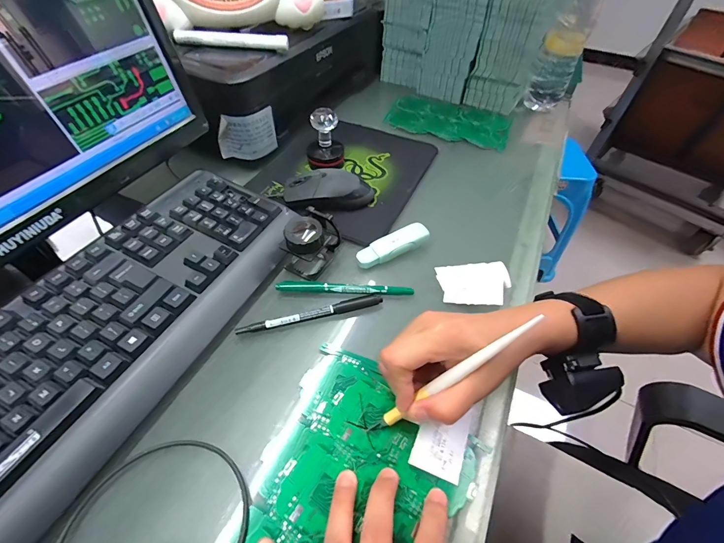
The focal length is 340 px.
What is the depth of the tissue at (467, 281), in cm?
35.4
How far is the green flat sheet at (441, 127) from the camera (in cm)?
59.5
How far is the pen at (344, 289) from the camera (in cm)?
34.6
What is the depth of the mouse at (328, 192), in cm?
43.1
